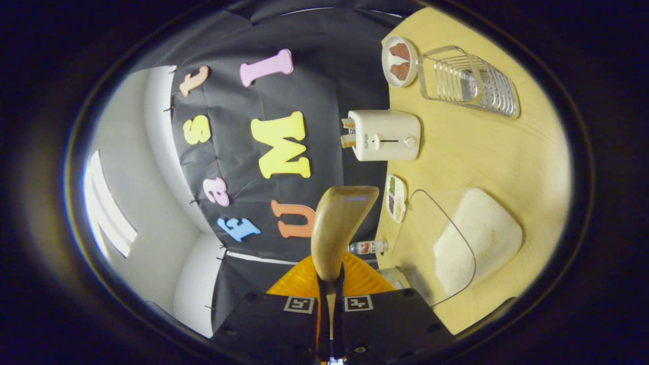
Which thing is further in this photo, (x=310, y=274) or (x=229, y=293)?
(x=229, y=293)

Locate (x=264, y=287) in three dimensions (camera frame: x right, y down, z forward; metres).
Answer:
(-0.548, 1.036, 1.125)

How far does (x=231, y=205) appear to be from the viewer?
3.123 ft

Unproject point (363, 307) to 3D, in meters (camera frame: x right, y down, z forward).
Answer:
(0.018, 0.066, 0.055)

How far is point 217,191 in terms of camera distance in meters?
0.94

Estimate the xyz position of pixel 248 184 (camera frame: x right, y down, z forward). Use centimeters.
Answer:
(-45.9, -0.9, 89.6)

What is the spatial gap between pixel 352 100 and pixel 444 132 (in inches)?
18.57

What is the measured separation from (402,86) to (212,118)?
99.7 centimetres

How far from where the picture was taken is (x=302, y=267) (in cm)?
10.6

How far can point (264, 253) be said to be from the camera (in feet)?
3.38

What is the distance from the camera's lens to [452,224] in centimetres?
24.0

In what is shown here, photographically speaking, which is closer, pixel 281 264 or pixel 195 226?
pixel 281 264

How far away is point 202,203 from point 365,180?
117.6cm

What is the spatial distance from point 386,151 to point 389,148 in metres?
0.01

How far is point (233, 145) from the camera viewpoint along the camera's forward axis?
80.9 centimetres

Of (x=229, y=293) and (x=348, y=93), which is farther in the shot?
(x=229, y=293)

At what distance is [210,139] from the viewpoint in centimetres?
81.4

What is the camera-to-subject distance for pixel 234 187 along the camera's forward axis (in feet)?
2.99

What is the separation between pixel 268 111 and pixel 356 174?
548 mm

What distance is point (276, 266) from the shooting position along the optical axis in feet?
3.43

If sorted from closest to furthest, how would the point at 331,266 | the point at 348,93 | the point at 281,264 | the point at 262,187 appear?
the point at 331,266, the point at 348,93, the point at 262,187, the point at 281,264

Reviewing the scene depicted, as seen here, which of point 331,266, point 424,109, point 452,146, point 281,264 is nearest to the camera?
point 331,266

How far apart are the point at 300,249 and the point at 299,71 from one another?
1.12 m
